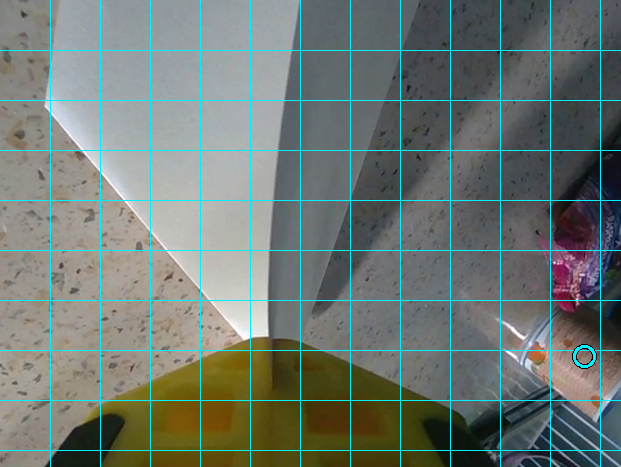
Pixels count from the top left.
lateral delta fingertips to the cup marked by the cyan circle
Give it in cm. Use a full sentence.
I need to move sideways to line up with the cup marked by the cyan circle, and the move is 23.8 centimeters right.

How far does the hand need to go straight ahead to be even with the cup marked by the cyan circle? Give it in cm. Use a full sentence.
Counting only the direction the gripper points, the cup marked by the cyan circle is ahead of the jaw tips by 20.0 centimeters.

